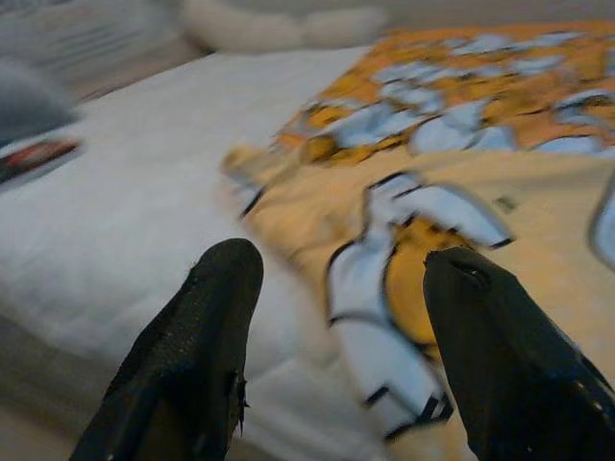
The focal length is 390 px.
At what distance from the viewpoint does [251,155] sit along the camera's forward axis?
488mm

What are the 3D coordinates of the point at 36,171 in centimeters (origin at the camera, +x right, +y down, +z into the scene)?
(-50.0, -11.1, 70.6)

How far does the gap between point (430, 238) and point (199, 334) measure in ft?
1.024

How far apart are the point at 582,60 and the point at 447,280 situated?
3.209ft

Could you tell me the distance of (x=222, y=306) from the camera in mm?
71

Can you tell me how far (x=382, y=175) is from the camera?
452mm

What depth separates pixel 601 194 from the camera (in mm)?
386

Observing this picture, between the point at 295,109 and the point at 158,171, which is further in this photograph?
the point at 295,109

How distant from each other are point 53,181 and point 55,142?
19.4 cm

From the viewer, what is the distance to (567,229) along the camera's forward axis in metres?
0.358

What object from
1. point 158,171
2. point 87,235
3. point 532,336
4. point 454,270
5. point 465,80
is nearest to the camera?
point 532,336

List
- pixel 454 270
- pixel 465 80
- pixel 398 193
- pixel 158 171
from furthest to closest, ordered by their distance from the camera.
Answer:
pixel 465 80 > pixel 158 171 > pixel 398 193 > pixel 454 270

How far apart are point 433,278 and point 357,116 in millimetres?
587

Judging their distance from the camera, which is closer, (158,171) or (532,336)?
(532,336)

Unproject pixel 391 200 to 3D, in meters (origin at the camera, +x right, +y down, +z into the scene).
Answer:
(0.082, -0.032, 0.399)

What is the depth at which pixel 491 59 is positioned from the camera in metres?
0.903

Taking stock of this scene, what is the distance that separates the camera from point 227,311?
0.073m

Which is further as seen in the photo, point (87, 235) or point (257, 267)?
point (87, 235)

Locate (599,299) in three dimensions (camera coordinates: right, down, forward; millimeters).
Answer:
(223, 52, 302)

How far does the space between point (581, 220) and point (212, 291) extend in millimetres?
397

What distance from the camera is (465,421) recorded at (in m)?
0.081

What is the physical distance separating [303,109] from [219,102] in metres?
0.260

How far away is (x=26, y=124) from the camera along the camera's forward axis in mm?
866
